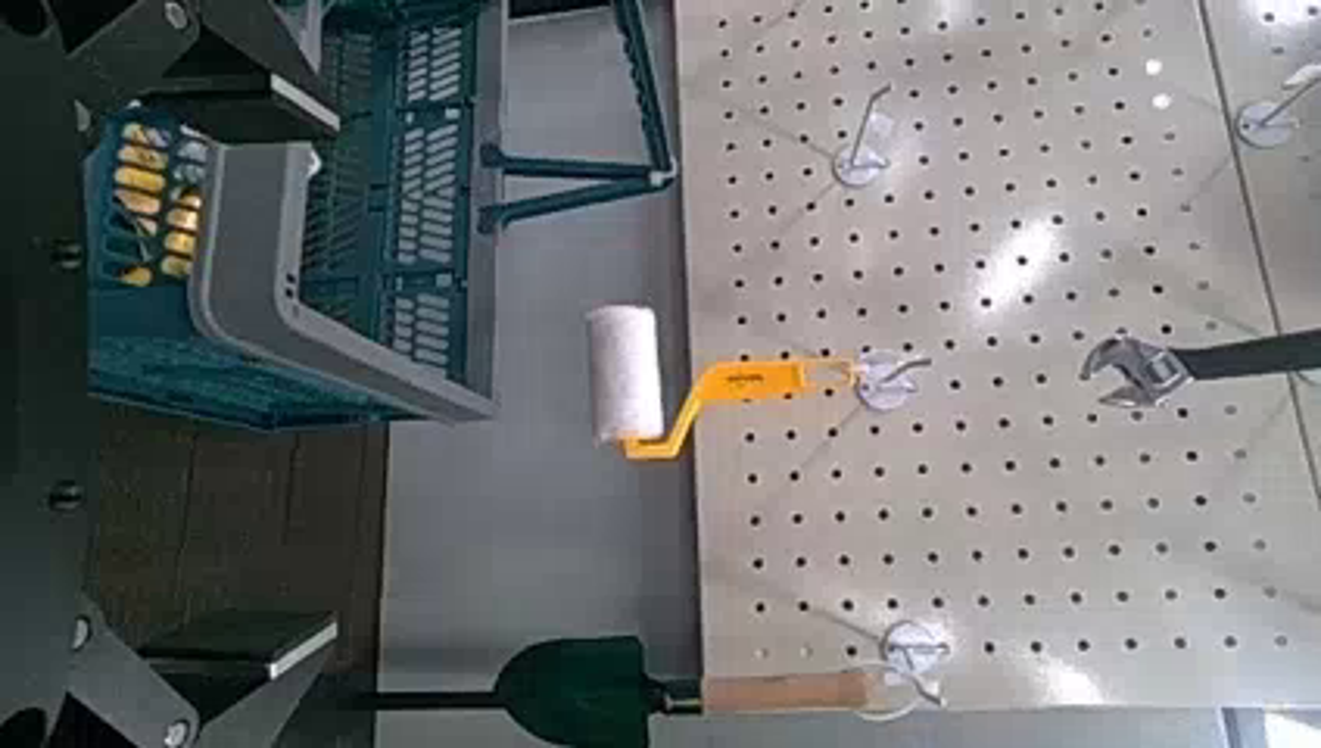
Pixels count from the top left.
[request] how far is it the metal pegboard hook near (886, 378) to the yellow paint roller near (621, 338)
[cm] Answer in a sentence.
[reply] Measured in 3D, the distance from the metal pegboard hook near (886, 378) to the yellow paint roller near (621, 338) is 19.0 centimeters.
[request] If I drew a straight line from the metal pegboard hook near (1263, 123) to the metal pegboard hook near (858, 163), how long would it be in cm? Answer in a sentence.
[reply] The metal pegboard hook near (858, 163) lies at a distance from the metal pegboard hook near (1263, 123) of about 28.2 centimeters.
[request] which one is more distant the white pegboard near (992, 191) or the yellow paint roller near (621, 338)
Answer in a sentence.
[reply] Between the white pegboard near (992, 191) and the yellow paint roller near (621, 338), the more distant from the lens is the white pegboard.
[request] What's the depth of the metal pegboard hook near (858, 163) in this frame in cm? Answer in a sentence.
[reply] The image puts the metal pegboard hook near (858, 163) at a depth of 50.9 centimeters.
